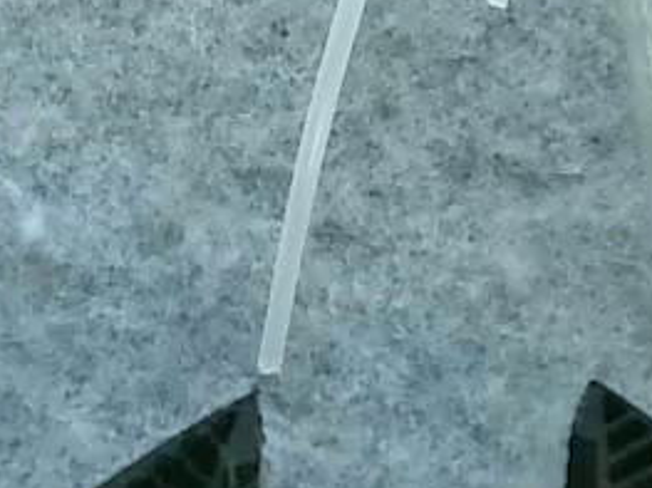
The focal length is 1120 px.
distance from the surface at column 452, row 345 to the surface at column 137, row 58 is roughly 5.3 centimeters
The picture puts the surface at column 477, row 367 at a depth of 13.4 centimeters.
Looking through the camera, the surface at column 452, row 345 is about 13.5 centimeters away.
